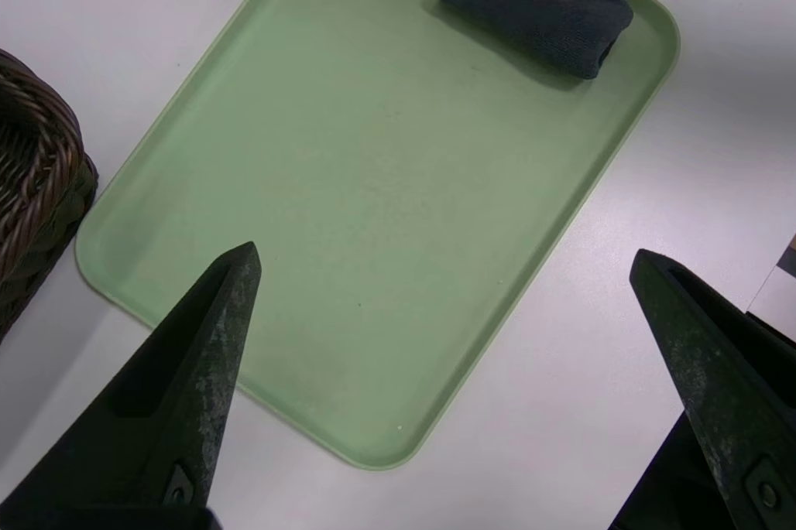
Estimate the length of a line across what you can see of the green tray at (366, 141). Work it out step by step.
Real size: about 27.4 cm
Opposite edges: (216, 40), (542, 260)
Apparent size = sqrt((542 - 216)^2 + (260 - 40)^2) = 393 px
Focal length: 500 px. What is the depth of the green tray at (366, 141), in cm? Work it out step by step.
Distance from the camera = focal length * real size / apparent size = 500 * 27.4 / 393 = 34.9 cm
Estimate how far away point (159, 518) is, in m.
0.06
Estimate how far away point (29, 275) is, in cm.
31.3
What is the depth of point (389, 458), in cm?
33.8
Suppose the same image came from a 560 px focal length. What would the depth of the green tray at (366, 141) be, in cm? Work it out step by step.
Distance from the camera = focal length * real size / apparent size = 560 * 27.4 / 393 = 39.0 cm
